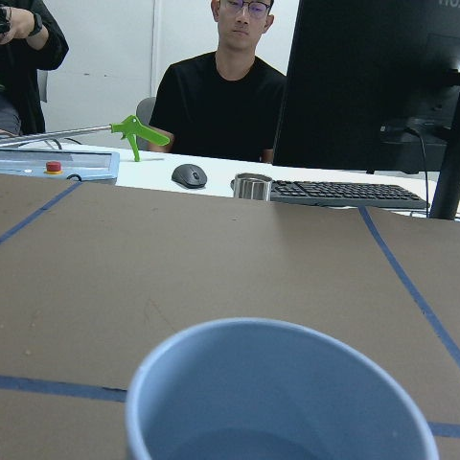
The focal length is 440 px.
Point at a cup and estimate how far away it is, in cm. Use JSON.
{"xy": [242, 388], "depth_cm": 15.4}
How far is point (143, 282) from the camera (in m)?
0.384
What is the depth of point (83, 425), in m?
0.234
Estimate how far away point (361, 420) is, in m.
0.135
